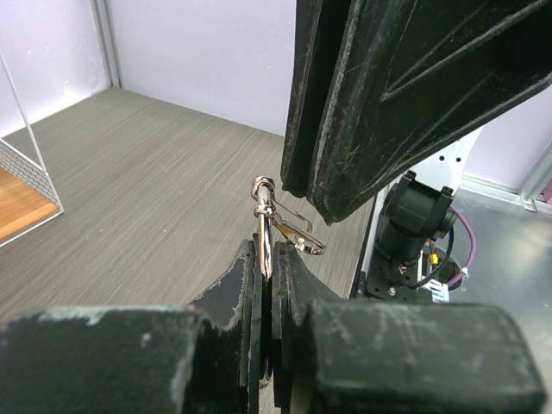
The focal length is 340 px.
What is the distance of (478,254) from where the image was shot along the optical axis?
55.8 cm

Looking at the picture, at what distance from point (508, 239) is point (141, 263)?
612 mm

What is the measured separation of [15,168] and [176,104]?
1.296 ft

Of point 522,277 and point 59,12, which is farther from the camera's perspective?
point 59,12

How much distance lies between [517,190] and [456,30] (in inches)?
29.91

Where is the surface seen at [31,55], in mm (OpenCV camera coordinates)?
(-491, -307, 670)

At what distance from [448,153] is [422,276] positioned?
0.20 metres

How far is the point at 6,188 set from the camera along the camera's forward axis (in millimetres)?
523

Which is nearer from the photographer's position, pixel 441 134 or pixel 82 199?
pixel 441 134

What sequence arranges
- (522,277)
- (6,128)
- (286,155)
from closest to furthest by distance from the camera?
(286,155)
(522,277)
(6,128)

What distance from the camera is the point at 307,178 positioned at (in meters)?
0.12

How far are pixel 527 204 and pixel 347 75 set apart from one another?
769 millimetres

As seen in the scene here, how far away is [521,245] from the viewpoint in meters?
0.59

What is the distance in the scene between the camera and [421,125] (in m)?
0.10

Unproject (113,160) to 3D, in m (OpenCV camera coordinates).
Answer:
(-0.305, -0.090, 0.629)

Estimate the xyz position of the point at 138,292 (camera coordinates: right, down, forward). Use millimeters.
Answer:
(-176, 107, 429)

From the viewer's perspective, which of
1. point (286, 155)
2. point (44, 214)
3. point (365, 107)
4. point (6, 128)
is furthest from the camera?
point (6, 128)

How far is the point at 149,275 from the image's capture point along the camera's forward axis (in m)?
0.45

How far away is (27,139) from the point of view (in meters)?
0.65

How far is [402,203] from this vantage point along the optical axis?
0.42m

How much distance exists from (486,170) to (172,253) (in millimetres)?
643

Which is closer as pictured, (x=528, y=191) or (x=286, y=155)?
(x=286, y=155)

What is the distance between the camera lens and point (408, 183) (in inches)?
16.33
